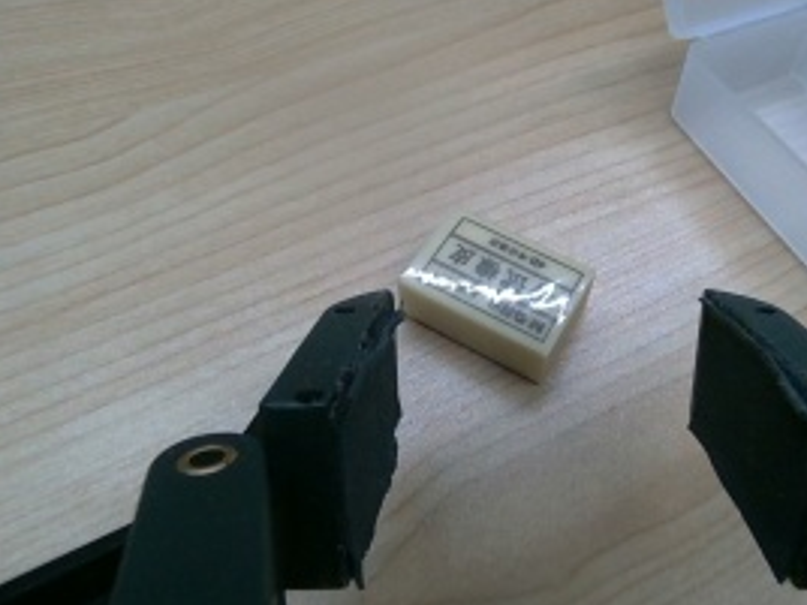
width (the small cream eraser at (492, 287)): 3.2 cm
